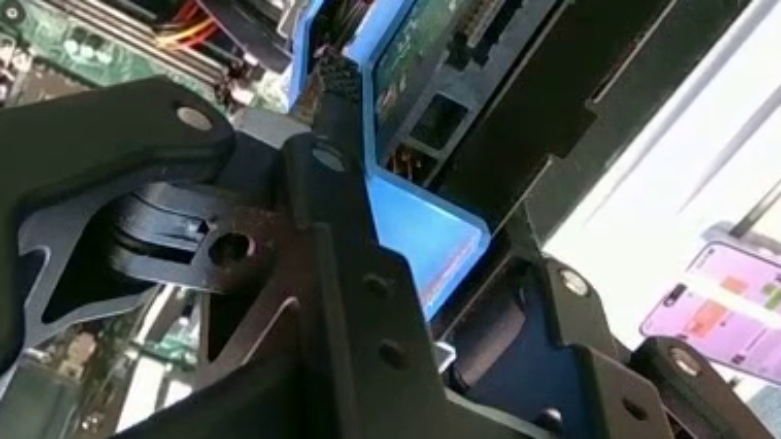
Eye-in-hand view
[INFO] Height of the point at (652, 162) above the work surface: 0.0 centimetres
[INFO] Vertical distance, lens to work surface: 37.8 centimetres
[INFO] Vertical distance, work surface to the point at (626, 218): 0.0 centimetres
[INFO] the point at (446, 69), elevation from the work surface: 25.2 centimetres
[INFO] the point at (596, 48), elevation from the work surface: 25.7 centimetres
